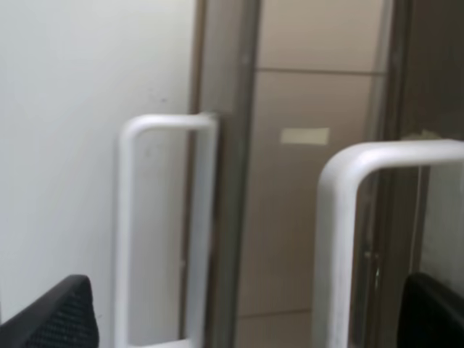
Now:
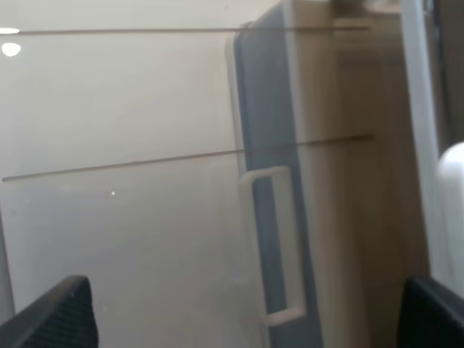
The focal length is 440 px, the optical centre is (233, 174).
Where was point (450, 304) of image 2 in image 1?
on the gripper
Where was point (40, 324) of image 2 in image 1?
on the gripper
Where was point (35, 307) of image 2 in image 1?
on the gripper
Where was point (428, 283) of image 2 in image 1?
on the gripper
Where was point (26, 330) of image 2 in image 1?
on the gripper
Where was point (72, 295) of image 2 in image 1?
on the gripper
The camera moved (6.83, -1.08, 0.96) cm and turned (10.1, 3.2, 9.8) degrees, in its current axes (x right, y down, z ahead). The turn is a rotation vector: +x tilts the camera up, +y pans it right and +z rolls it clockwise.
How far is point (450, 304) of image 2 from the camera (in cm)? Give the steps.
In image 1: it moves with the camera, so can't triangulate
Estimated depth ≈ 9.6 cm
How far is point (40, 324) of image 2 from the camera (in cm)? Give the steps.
In image 1: it moves with the camera, so can't triangulate
Estimated depth ≈ 9.2 cm
